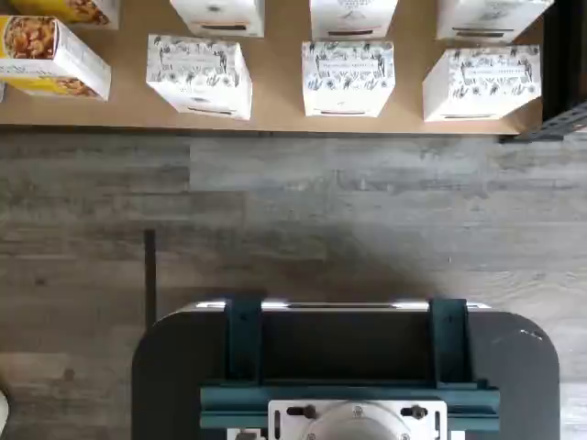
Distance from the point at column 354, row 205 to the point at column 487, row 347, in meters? 0.418 m
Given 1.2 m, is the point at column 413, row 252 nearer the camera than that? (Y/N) Y
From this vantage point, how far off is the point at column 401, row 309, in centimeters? 65.3 cm
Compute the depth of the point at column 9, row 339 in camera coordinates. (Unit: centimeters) 101.1 cm
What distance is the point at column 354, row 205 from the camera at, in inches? 39.1 in
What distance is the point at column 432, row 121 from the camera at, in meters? 0.915 m
